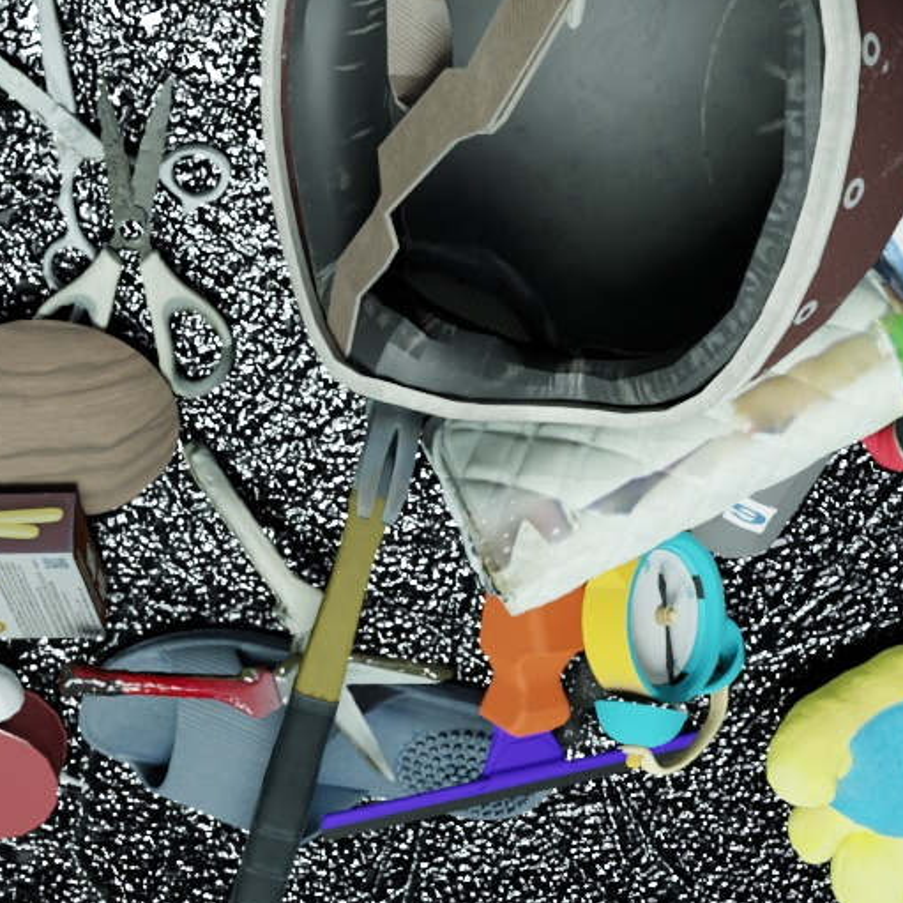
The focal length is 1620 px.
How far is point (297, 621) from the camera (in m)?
0.794
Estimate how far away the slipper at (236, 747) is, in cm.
86.0
